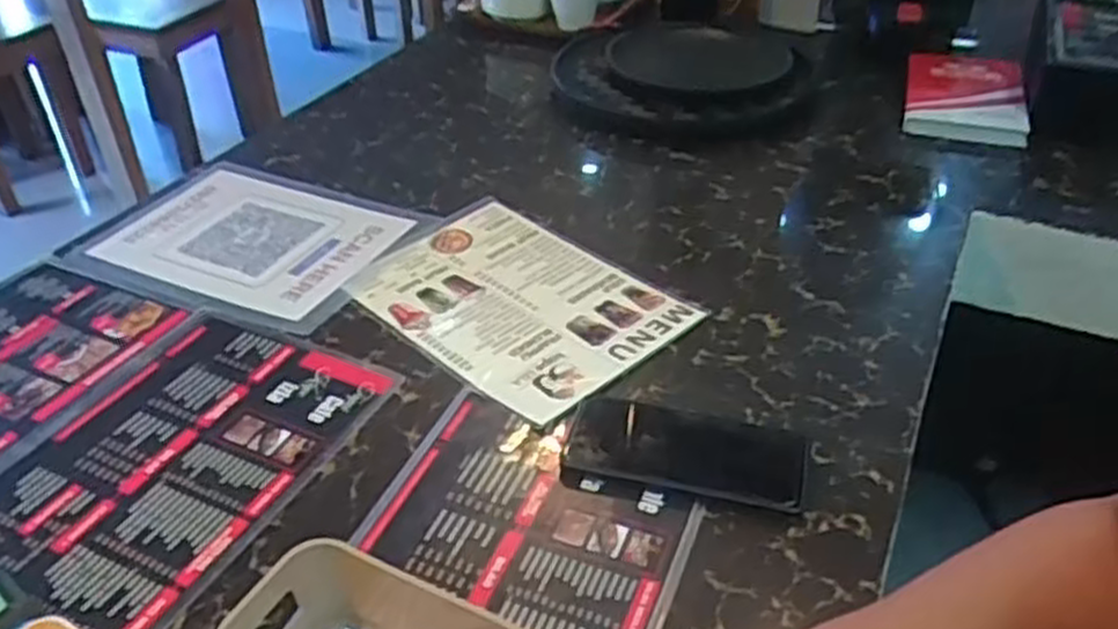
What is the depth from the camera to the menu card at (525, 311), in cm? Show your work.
Opposite edges: (345, 286), (705, 316)
Physical span across the view: about 33.4 cm
Apparent span = sqrt((705 - 345)^2 + (316 - 286)^2) = 361 px
Focal length: about 900 px
Depth = focal length * physical span / apparent span = 900 * 33.4 / 361 = 83.3 cm
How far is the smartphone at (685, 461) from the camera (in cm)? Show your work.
Opposite edges: (570, 427), (806, 475)
Physical span across the view: about 17.5 cm
Apparent span = sqrt((806 - 570)^2 + (475 - 427)^2) = 241 px
Depth = focal length * physical span / apparent span = 900 * 17.5 / 241 = 65.4 cm
